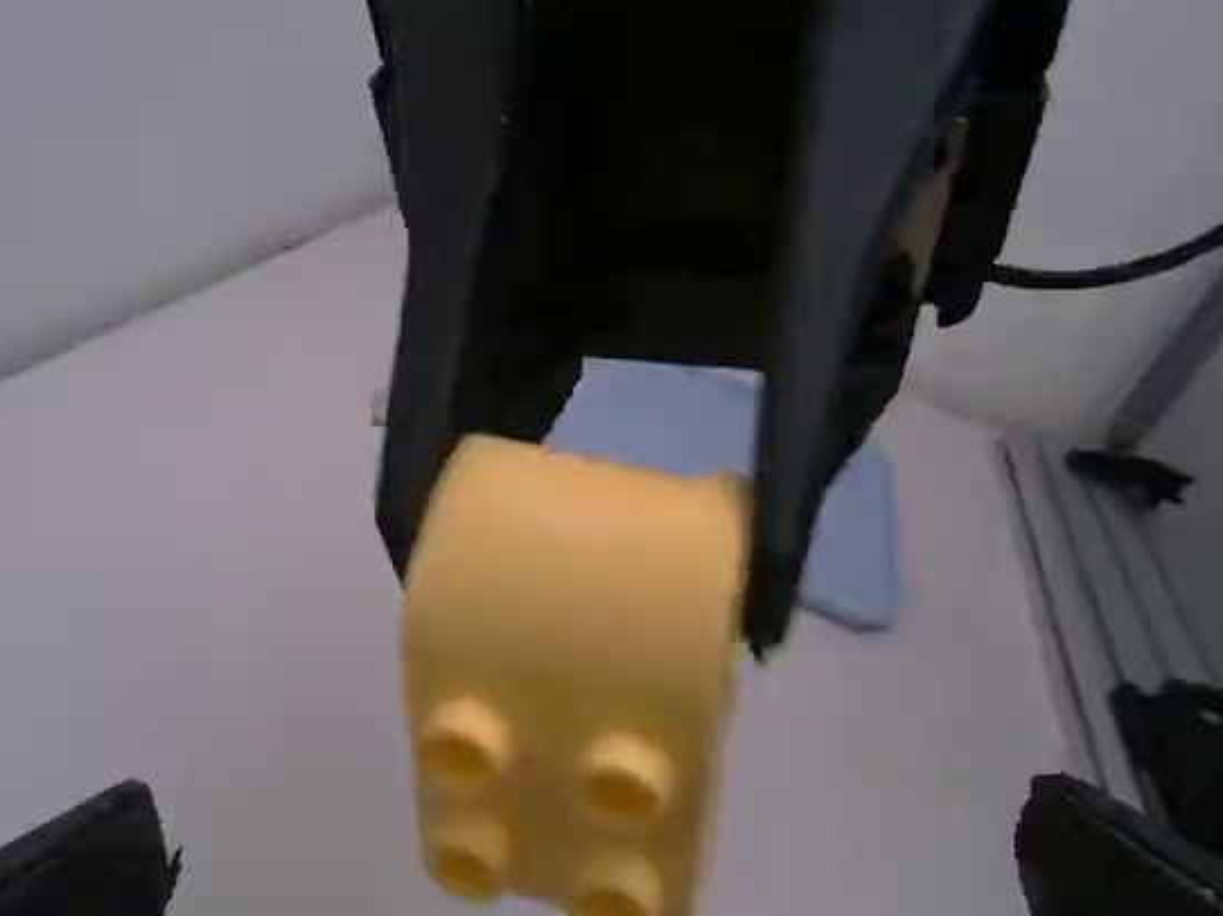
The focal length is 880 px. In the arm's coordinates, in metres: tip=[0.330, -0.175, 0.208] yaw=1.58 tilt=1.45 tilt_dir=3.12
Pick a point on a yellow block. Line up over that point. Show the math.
Yellow block: at (569, 637)
Spot straight below the gripper: (597, 826)
Gap right in the picture ≈ -0.009 m
Gap up in the picture ≈ -0.002 m
Picture right, in the arm's axes = (cos(yaw), sin(yaw)) = (cos(1.58), sin(1.58)) = (-0.009, 1.000)
Picture up, in the arm's axes = (-sin(yaw), cos(yaw)) = (-1.000, -0.009)
Move = gap right × picture right + gap up × picture up = -0.009 × (-0.009, 1.000) + (-0.002) × (-1.000, -0.009) = (0.002, -0.009) m
Goal = tip + move = (0.330, -0.175) + (0.002, -0.009) = (0.332, -0.184) m
Length of the move = √(0.002² + (-0.009)²) = 0.009 m
Already lined up (within 0.02 m)? 0.009 < 0.02, so yes
